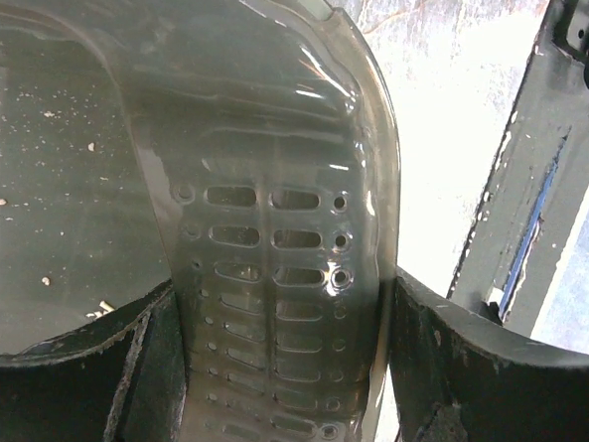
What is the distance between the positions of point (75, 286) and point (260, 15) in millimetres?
153

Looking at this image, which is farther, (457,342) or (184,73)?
(184,73)

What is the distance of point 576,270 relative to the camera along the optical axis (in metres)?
0.35

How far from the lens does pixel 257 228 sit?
112 mm

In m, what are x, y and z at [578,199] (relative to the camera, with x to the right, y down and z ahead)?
(0.244, -0.019, 0.329)

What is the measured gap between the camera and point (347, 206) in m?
0.11

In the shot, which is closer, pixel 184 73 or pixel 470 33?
pixel 184 73

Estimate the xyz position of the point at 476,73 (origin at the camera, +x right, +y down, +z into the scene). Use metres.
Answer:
(0.119, -0.097, 0.253)

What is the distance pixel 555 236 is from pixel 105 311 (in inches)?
13.66

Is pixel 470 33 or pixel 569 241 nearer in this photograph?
pixel 470 33

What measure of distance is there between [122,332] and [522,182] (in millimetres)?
306

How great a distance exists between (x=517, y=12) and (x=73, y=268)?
308 mm

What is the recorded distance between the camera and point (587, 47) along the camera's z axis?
0.28 metres

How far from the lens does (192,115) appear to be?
107mm

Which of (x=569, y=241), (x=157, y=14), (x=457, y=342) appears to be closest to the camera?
(x=457, y=342)

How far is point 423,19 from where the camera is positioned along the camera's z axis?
22.7cm

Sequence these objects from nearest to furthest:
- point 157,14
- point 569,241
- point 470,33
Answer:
point 157,14 → point 470,33 → point 569,241

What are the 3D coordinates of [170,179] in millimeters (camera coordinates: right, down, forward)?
(-35, -12, 111)

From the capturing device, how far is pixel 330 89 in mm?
103

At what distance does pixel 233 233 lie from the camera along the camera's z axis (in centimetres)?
11.3

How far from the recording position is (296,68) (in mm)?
102

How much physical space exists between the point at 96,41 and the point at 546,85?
0.30 metres

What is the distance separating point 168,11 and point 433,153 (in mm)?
199
